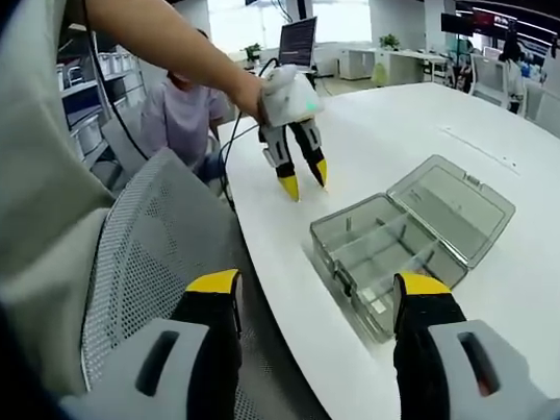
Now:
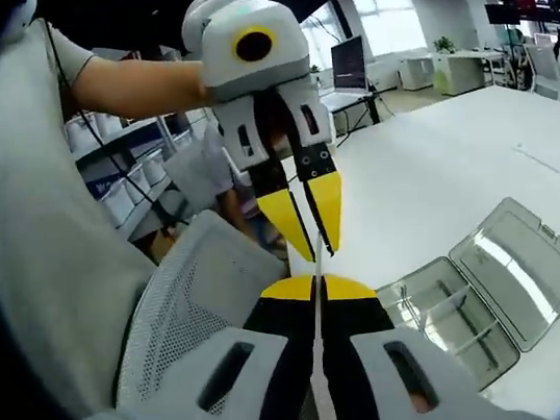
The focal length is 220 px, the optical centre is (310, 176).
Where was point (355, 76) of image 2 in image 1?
[300, 54]
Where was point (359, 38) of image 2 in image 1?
[313, 20]
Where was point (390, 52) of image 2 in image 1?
[334, 41]
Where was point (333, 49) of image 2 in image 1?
[284, 27]
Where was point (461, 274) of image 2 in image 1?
[399, 208]
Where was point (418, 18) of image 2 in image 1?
[370, 13]
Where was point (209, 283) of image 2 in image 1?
[168, 216]
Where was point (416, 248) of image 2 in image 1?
[354, 194]
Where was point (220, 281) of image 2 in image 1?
[177, 215]
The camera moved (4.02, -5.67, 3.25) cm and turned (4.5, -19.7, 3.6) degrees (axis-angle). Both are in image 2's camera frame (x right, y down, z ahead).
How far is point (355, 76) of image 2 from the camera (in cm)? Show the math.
Match in image 1: (300, 54)
Lens distortion: too large to triangulate
Depth by eye ≈ 84.2 cm
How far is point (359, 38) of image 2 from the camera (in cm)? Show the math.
Match in image 1: (313, 20)
Lens distortion: too large to triangulate
Depth by eye ≈ 71.3 cm
